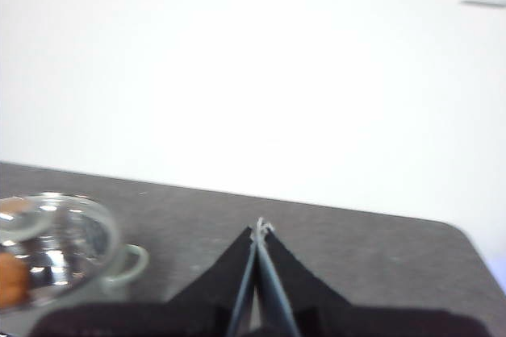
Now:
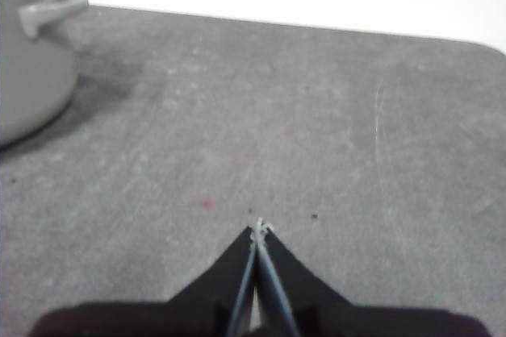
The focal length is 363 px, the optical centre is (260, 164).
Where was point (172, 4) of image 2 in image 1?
[204, 180]
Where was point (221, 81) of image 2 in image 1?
hidden
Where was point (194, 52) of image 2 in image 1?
[219, 238]
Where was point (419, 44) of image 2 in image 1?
[403, 226]
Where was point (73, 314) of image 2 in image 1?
on the gripper
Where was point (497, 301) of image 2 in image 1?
out of view
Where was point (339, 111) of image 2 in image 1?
hidden
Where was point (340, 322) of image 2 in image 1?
on the gripper
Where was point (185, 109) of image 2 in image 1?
hidden
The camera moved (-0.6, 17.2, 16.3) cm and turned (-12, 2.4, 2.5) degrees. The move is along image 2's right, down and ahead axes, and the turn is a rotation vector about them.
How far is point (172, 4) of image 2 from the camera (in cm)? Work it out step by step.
Same point in image 1: (204, 180)
Lens distortion: small
Corrected for the turn = (204, 180) rotated by (12, -2.4, -2.5) degrees = (187, 106)
Disparity in y = 106 - 4 = 102 px
Pixels from centre = 106 - 164 = -58 px
Depth = (focal length · move down - pixels from centre · move ahead) / disparity = (363 · 17.2 - (-58) · 16.3) / 102 = (6243.6 - (-945.4)) / 102 = 7189 / 102 = 70.5 cm
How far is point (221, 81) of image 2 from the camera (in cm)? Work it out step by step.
Same point in image 1: hidden, so can't triangulate
Depth ≈ 48.7 cm
